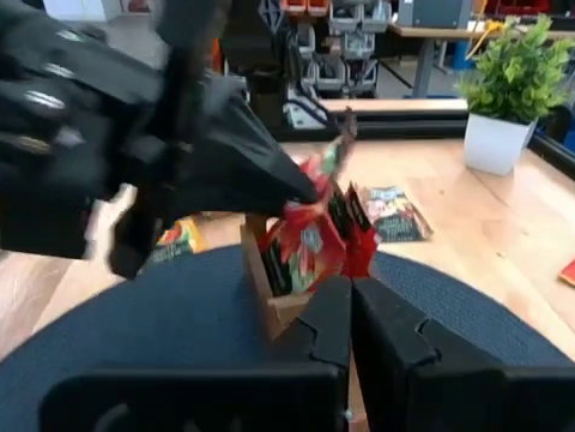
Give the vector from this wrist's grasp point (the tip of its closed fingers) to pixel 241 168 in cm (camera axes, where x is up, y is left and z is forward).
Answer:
(4.3, 4.0, 8.7)

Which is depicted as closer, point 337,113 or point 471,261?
point 471,261

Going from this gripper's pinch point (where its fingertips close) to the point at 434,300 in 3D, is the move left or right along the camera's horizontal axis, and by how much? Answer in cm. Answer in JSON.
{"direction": "right", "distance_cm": 9.4}

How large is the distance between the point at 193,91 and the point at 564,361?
27.5 cm

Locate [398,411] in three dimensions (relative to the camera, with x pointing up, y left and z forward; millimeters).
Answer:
(-32, -18, 62)

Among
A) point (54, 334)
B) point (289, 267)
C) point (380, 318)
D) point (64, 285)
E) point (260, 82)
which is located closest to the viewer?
point (380, 318)

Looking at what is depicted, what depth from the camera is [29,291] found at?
0.992 ft

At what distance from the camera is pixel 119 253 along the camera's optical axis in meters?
0.230

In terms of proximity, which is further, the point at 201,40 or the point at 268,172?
the point at 268,172

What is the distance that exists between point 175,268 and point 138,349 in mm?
80

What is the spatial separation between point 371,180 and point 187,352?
282mm

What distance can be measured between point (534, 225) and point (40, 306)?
43.5 cm

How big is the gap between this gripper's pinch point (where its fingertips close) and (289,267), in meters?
0.127

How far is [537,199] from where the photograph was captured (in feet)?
1.335

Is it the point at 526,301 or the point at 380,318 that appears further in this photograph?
the point at 526,301

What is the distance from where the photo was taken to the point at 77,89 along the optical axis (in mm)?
166

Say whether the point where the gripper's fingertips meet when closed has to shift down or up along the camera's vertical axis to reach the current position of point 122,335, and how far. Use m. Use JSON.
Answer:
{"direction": "down", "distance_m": 0.061}

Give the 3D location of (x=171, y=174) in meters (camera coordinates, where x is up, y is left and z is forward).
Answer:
(0.020, 0.055, 0.188)

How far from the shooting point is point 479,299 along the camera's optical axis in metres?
0.285

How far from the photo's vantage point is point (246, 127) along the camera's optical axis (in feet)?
0.665

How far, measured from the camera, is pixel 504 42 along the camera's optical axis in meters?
0.392

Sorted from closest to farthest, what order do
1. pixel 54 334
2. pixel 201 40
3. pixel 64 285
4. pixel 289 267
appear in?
pixel 201 40 → pixel 289 267 → pixel 54 334 → pixel 64 285

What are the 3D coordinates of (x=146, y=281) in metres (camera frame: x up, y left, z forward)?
(-0.051, 0.109, 0.307)

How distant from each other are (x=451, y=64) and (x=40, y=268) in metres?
3.710

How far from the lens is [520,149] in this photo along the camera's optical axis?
1.409 feet

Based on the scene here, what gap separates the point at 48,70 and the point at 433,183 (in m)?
0.384

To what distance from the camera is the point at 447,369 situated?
0.172ft
